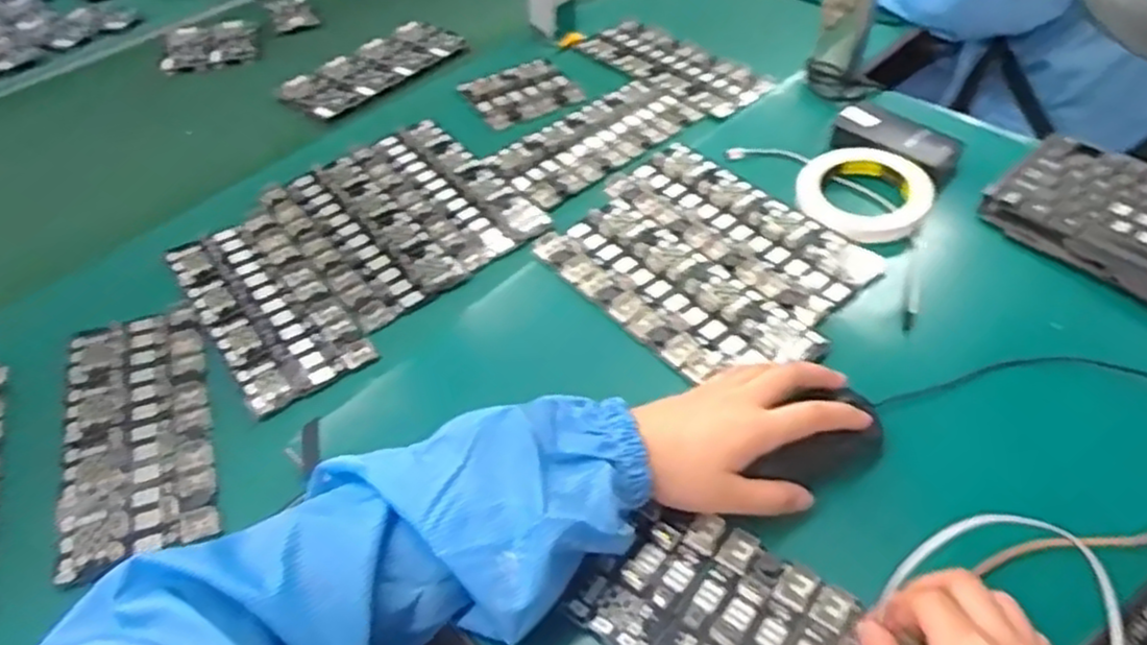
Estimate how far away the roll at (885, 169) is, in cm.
65.0
